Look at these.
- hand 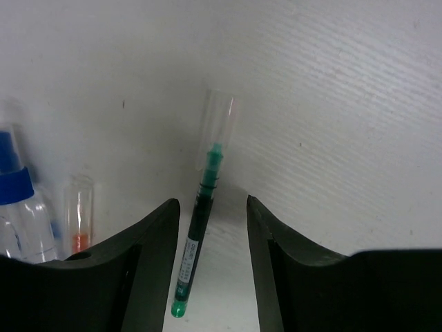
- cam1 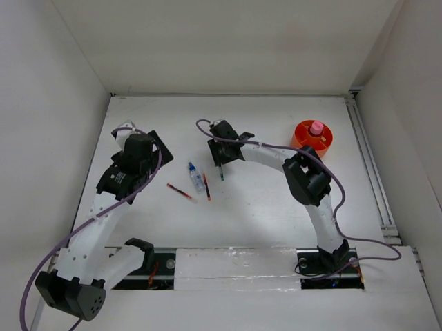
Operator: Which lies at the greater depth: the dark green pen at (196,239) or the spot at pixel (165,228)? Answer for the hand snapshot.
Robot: dark green pen at (196,239)
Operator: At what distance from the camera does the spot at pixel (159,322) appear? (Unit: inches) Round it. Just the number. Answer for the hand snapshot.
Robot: 4
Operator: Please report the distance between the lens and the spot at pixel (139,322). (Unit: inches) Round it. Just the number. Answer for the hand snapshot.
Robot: 3
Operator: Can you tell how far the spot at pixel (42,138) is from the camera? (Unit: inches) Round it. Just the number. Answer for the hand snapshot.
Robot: 6
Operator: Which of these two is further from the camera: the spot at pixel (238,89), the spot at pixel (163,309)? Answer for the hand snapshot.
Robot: spot at pixel (238,89)
